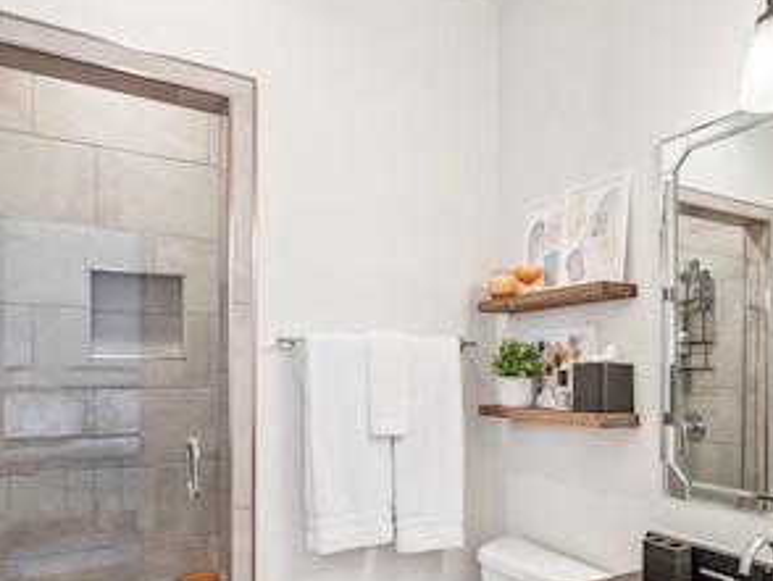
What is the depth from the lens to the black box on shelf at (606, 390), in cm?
172.5
